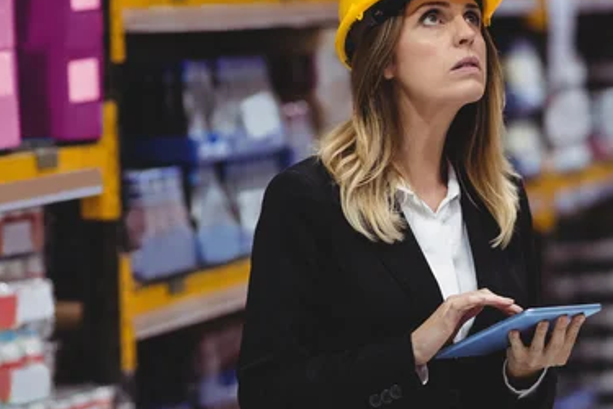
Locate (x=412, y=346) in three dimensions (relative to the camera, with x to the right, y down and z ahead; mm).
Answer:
(158, 211, 2068)

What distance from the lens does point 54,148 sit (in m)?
2.79

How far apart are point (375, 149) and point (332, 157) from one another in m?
0.07

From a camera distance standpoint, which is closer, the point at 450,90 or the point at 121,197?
the point at 450,90

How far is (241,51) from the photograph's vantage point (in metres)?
4.06

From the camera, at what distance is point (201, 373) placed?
11.9 feet

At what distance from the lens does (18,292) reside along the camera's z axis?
2752 millimetres

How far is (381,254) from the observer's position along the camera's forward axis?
7.07 feet

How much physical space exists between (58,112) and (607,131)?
3.52 m

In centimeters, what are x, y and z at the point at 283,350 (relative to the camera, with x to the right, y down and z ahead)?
(-4, 22, 212)

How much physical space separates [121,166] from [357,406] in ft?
4.30

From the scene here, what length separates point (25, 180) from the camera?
105 inches

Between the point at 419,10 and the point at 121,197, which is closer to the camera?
the point at 419,10

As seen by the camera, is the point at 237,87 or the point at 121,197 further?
the point at 237,87

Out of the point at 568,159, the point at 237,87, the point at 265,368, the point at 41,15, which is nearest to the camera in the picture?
the point at 265,368

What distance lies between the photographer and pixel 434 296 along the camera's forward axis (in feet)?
7.09

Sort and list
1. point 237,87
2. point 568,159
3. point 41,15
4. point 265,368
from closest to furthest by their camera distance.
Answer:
point 265,368 → point 41,15 → point 237,87 → point 568,159

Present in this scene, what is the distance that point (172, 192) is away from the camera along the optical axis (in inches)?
130

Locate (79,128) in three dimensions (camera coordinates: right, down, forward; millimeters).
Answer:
(-473, -158, 2835)

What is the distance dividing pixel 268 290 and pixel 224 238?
4.38 feet

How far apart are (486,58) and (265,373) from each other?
67cm

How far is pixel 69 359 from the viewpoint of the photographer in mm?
3160

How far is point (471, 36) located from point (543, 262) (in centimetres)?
332
